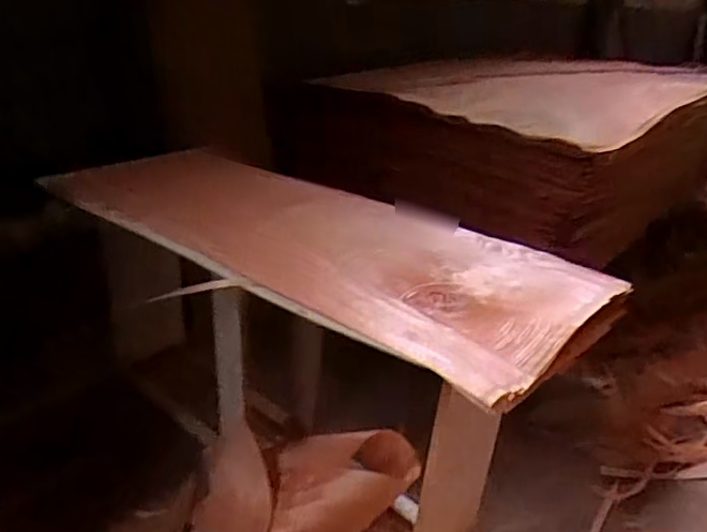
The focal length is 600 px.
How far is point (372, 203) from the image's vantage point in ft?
4.342

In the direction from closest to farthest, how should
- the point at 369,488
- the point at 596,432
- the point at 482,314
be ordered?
the point at 482,314
the point at 369,488
the point at 596,432

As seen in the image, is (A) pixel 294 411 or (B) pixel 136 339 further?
(B) pixel 136 339

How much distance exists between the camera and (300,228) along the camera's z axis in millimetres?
1154

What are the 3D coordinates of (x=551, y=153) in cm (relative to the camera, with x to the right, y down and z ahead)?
(54.4, -30.8, 165.7)

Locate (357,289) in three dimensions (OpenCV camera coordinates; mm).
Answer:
(6, 36, 946)

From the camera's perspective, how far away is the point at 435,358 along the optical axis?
79.6 centimetres

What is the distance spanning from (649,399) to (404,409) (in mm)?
852

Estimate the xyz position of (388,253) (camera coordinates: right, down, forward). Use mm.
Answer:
(61, -22, 1053)

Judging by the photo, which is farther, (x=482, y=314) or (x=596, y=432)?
(x=596, y=432)

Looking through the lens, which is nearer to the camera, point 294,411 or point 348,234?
point 348,234

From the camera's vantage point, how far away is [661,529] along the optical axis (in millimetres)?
1415

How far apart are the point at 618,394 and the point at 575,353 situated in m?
1.118

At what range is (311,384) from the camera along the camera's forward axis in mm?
1445

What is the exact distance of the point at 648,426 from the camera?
1715 mm

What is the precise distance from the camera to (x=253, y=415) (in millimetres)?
1605

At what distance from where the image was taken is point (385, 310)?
89.8cm

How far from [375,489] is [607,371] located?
39.93 inches

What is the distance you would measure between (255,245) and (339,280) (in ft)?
0.624

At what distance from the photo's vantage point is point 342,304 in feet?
2.979

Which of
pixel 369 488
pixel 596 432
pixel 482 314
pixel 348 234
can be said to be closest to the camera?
pixel 482 314

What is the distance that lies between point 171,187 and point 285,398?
57.4cm

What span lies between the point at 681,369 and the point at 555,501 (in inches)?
35.16
